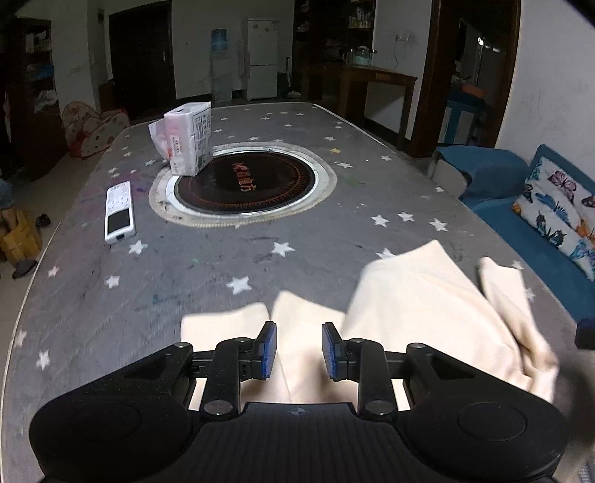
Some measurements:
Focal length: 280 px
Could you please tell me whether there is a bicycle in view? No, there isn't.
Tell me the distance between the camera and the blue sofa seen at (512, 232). It's roughly 927 millimetres from the lens.
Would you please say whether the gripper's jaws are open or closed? The gripper's jaws are open.
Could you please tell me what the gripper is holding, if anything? The gripper is not holding anything.
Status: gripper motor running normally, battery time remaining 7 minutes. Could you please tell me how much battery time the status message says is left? 7 minutes
